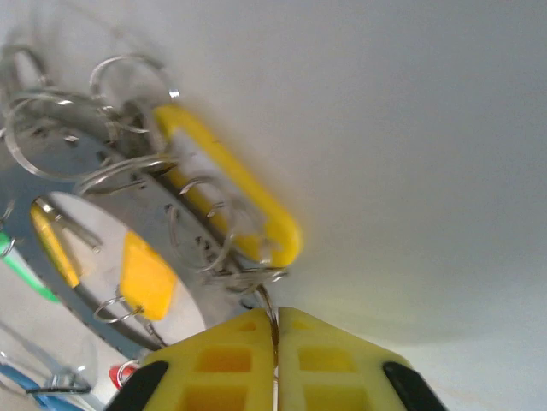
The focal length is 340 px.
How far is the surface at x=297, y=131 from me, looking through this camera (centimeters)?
6.7 centimeters.
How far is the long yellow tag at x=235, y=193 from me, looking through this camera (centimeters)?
7.9 centimeters.
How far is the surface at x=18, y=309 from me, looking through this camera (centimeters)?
24.6 centimeters.
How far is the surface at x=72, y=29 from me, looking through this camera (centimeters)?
7.9 centimeters.
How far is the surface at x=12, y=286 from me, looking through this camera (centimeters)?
22.0 centimeters.
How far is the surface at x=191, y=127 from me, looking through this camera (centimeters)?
7.5 centimeters.
